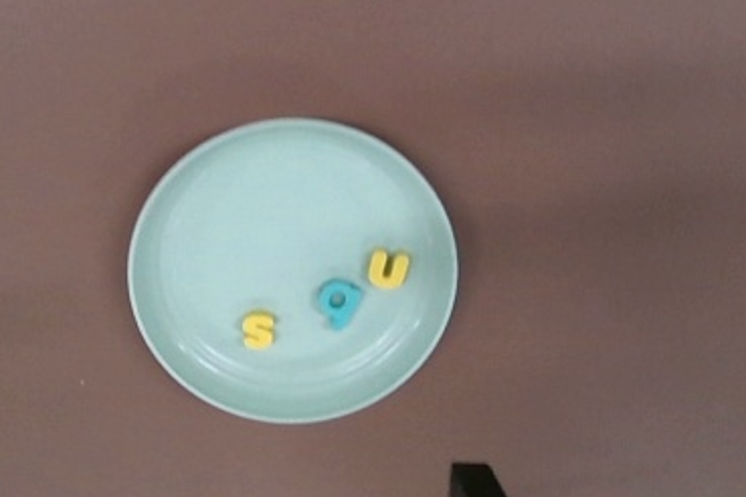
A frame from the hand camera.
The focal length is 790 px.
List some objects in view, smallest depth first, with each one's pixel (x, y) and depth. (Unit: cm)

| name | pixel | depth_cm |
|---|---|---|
| light green plate | [231, 251] | 48.6 |
| yellow letter | [385, 269] | 48.8 |
| blue letter | [338, 300] | 49.5 |
| yellow letter | [257, 328] | 49.6 |

